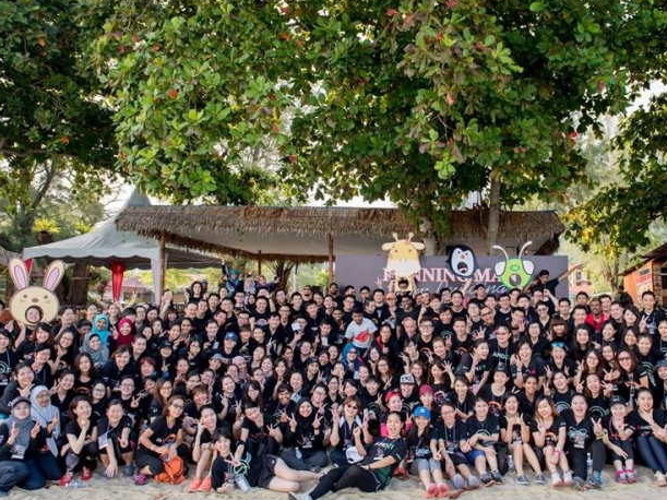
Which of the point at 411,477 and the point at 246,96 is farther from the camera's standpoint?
the point at 246,96

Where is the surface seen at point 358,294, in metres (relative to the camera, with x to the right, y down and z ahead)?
(0.39, 0.68, 9.76)

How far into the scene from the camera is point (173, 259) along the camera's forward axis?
16957 mm

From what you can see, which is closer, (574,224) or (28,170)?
(574,224)

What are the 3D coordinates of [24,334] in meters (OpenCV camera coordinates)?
(-3.51, 0.97, 7.52)

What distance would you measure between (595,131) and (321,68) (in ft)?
14.5

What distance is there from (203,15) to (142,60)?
1.07 m

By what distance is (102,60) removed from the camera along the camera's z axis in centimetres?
932

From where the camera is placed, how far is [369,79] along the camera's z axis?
9344mm

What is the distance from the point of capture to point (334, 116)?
908cm

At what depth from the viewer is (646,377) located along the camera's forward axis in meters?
6.40

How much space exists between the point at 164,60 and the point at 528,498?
653 centimetres

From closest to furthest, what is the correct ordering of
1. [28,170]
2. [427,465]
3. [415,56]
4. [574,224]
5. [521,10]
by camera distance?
[427,465]
[415,56]
[521,10]
[574,224]
[28,170]

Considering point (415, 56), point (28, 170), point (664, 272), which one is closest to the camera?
point (415, 56)

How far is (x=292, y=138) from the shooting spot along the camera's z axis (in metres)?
10.1

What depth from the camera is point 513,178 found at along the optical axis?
881 centimetres

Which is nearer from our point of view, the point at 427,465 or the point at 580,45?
the point at 427,465

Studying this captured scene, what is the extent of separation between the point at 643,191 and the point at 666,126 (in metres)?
1.41

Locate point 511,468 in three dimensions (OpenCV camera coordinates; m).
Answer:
(1.78, 2.19, 6.28)

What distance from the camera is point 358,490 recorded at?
595cm

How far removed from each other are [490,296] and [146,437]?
4547 mm

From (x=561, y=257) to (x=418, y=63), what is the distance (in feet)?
13.1

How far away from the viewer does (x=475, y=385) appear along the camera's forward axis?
6820mm
